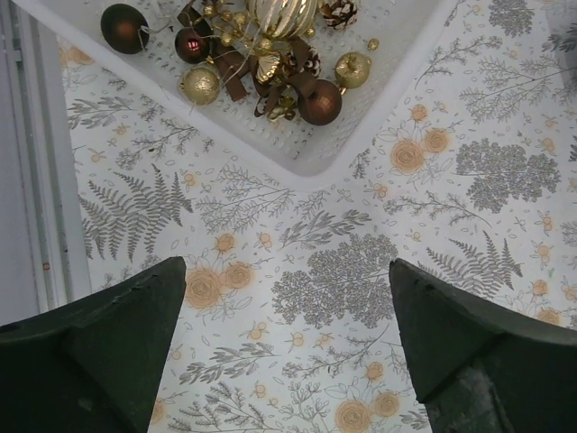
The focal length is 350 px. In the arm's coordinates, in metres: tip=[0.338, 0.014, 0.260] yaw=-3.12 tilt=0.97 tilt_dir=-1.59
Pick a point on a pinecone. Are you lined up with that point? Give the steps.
Pinecone: at (339, 13)
Spot straight below the gripper: (274, 260)
Gap right in the image: about 0.066 m
Gap up in the image: about 0.268 m
Image right, in the arm's axes = (cos(yaw), sin(yaw)) = (cos(-3.12), sin(-3.12)) = (-1.000, -0.022)
Image up, in the arm's axes = (-sin(yaw), cos(yaw)) = (0.022, -1.000)
Move = gap right * image right + gap up * image up = 0.066 * (-1.000, -0.022) + 0.268 * (0.022, -1.000) = (-0.060, -0.269) m
Target = tip + move = (0.338, 0.014) + (-0.060, -0.269) = (0.278, -0.255) m
Distance to move = sqrt((-0.060)^2 + (-0.269)^2) = 0.276 m
Lined up (within 0.02 m)? 0.276 >= 0.02, so no
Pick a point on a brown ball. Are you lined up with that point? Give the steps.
Brown ball: at (121, 22)
Spot straight below the gripper: (274, 260)
Gap right in the image: about -0.161 m
Gap up in the image: about 0.239 m
Image right, in the arm's axes = (cos(yaw), sin(yaw)) = (cos(-3.12), sin(-3.12)) = (-1.000, -0.022)
Image up, in the arm's axes = (-sin(yaw), cos(yaw)) = (0.022, -1.000)
Move = gap right * image right + gap up * image up = -0.161 * (-1.000, -0.022) + 0.239 * (0.022, -1.000) = (0.166, -0.235) m
Target = tip + move = (0.338, 0.014) + (0.166, -0.235) = (0.504, -0.221) m
Distance to move = sqrt(0.166^2 + (-0.235)^2) = 0.288 m
Lined up (within 0.02 m)? 0.288 >= 0.02, so no
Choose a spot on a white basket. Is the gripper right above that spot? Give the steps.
White basket: at (303, 155)
Spot straight below the gripper: (274, 260)
Gap right in the image: about 0.031 m
Gap up in the image: about 0.118 m
Image right, in the arm's axes = (cos(yaw), sin(yaw)) = (cos(-3.12), sin(-3.12)) = (-1.000, -0.022)
Image up, in the arm's axes = (-sin(yaw), cos(yaw)) = (0.022, -1.000)
Move = gap right * image right + gap up * image up = 0.031 * (-1.000, -0.022) + 0.118 * (0.022, -1.000) = (-0.028, -0.119) m
Target = tip + move = (0.338, 0.014) + (-0.028, -0.119) = (0.310, -0.105) m
Distance to move = sqrt((-0.028)^2 + (-0.119)^2) = 0.122 m
Lined up (within 0.02 m)? 0.122 >= 0.02, so no
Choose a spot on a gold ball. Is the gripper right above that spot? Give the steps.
Gold ball: at (201, 86)
Spot straight below the gripper: (274, 260)
Gap right in the image: about -0.080 m
Gap up in the image: about 0.180 m
Image right, in the arm's axes = (cos(yaw), sin(yaw)) = (cos(-3.12), sin(-3.12)) = (-1.000, -0.022)
Image up, in the arm's axes = (-sin(yaw), cos(yaw)) = (0.022, -1.000)
Move = gap right * image right + gap up * image up = -0.080 * (-1.000, -0.022) + 0.180 * (0.022, -1.000) = (0.084, -0.178) m
Target = tip + move = (0.338, 0.014) + (0.084, -0.178) = (0.422, -0.164) m
Distance to move = sqrt(0.084^2 + (-0.178)^2) = 0.197 m
Lined up (within 0.02 m)? 0.197 >= 0.02, so no
